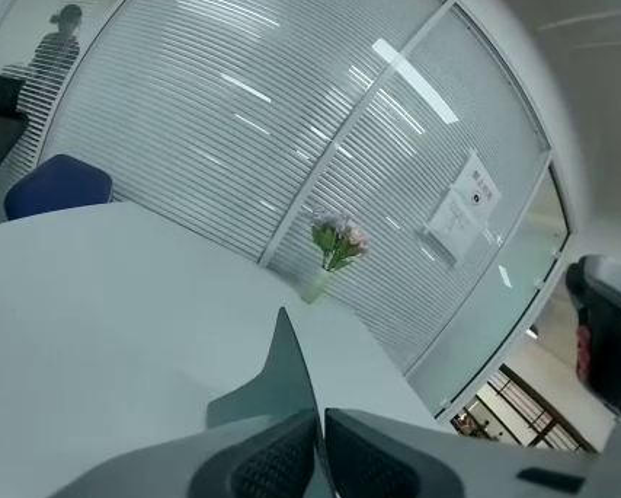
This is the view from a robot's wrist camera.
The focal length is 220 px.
Which one is more distant from the lens: the surface at (477,143) or the surface at (495,289)? -> the surface at (495,289)
how far away is the surface at (384,404) from the camera in this shot
[millimetres] -> 354 millimetres
camera distance: the surface at (121,219) less than the surface at (309,201)? (Y/N) -> Y
